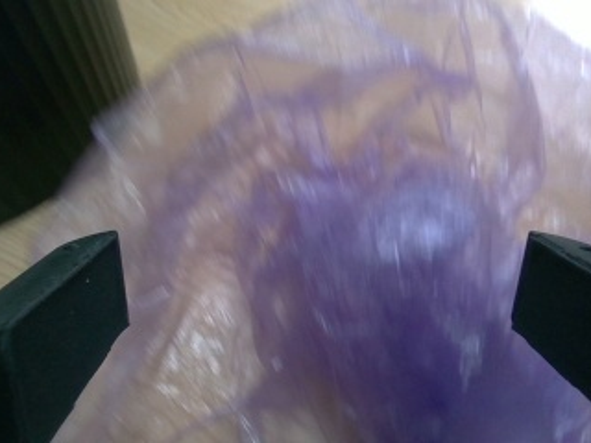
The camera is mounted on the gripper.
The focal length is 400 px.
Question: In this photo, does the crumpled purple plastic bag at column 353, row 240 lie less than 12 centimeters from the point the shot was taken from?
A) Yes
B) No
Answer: B)

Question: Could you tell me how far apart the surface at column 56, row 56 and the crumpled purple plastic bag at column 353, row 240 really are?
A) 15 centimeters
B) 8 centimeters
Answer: A)

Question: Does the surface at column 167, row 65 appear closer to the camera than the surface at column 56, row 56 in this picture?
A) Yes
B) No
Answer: B)

